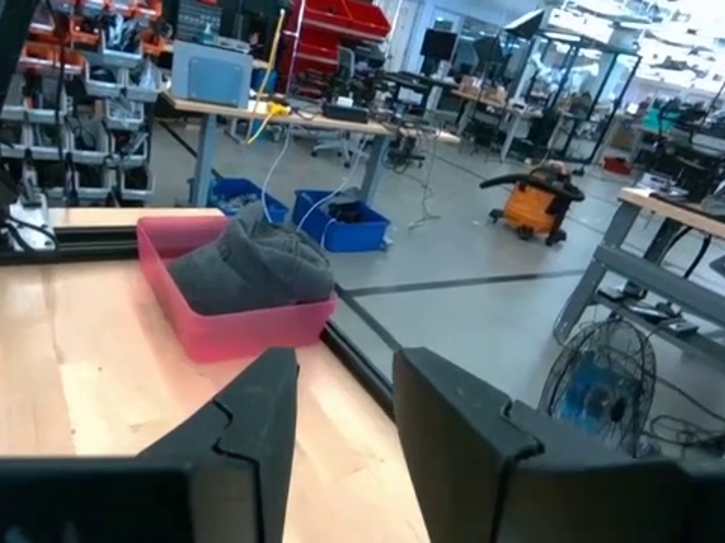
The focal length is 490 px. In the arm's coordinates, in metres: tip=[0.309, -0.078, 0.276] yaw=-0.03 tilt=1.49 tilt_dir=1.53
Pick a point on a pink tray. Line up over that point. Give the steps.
Pink tray: pixel (242, 323)
Spot straight below the gripper: below the picture
Offset right in the picture ≈ -0.033 m
Offset up in the picture ≈ 0.362 m
Picture right, in the arm's axes = (cos(yaw), sin(yaw)) = (cos(-0.03), sin(-0.03)) = (1.000, -0.030)
Picture up, in the arm's axes = (-sin(yaw), cos(yaw)) = (0.030, 1.000)
Move = offset right × picture right + offset up × picture up = -0.033 × (1.000, -0.030) + 0.362 × (0.030, 1.000) = (-0.022, 0.363) m
Target = tip + move = (0.309, -0.078) + (-0.022, 0.363) = (0.287, 0.285) m
Distance to move = √((-0.022)² + 0.363²) = 0.364 m
Lined up to begin with (within 0.02 m)? 0.364 ≥ 0.02, so no
